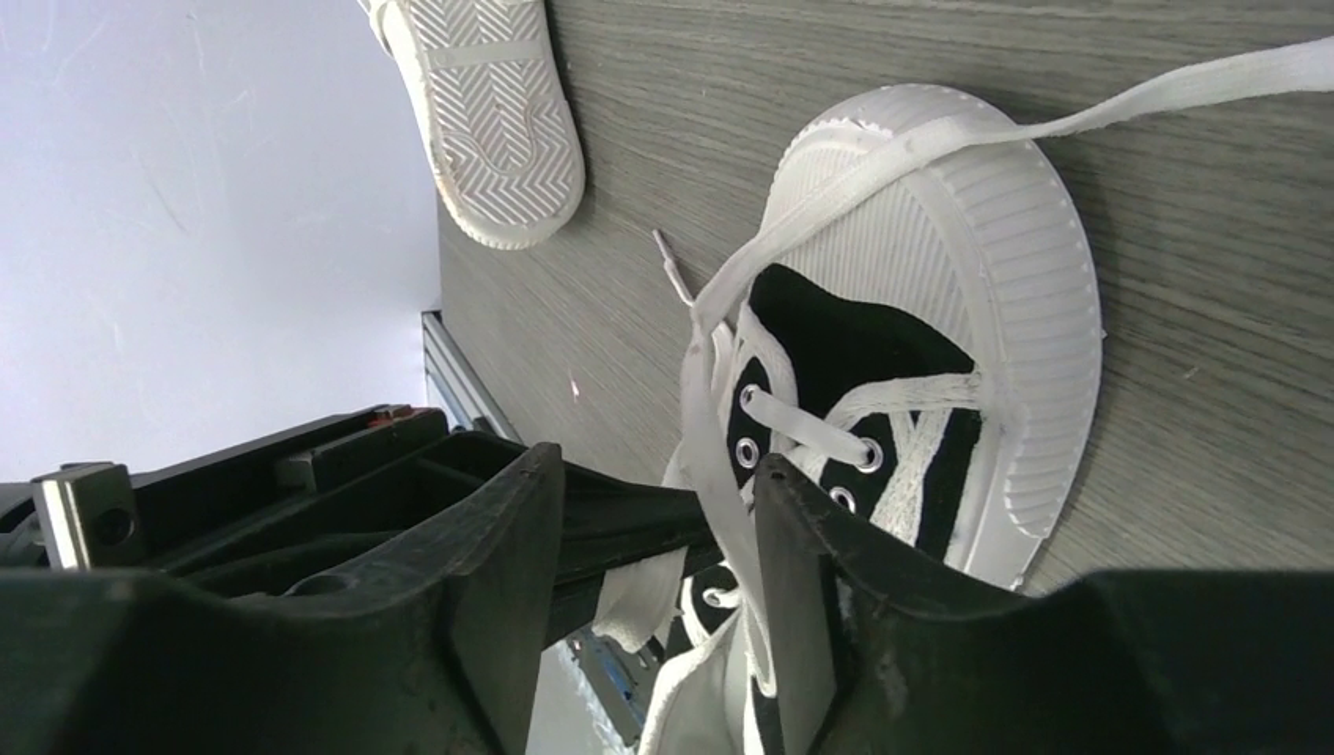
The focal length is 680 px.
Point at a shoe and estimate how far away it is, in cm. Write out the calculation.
Pixel: (464, 46)
Opposite edges: (420, 131), (562, 94)
Apparent span = √((562 − 420)² + (131 − 94)²) = 147 px
Actual span ≈ 7.5 cm
Distance = focal length × actual span / apparent span = 680 × 7.5 / 147 = 34.7 cm
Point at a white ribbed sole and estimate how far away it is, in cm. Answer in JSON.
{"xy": [960, 250], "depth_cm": 14.3}
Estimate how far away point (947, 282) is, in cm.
14.6
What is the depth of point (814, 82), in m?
0.219
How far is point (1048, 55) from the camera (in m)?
0.156
